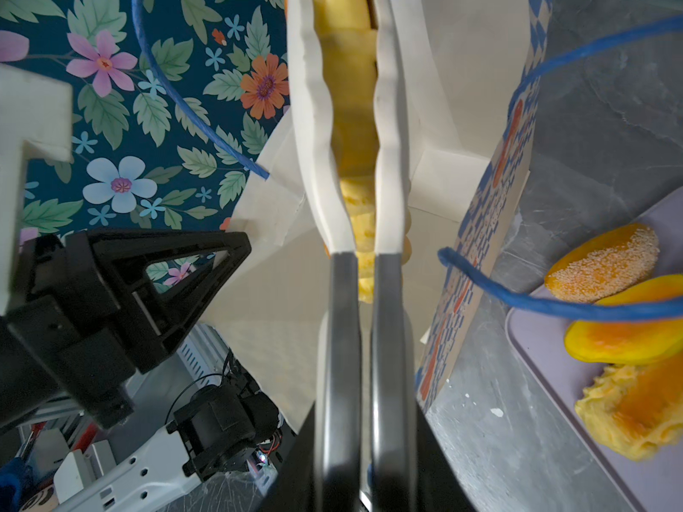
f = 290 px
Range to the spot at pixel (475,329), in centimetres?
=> 36.3cm
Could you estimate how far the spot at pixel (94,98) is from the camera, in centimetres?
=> 38.2cm
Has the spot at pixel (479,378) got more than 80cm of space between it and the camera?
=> No
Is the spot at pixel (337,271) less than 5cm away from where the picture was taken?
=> No
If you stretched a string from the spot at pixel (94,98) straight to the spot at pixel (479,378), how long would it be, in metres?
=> 0.585m
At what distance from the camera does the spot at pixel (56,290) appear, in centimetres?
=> 12.0cm
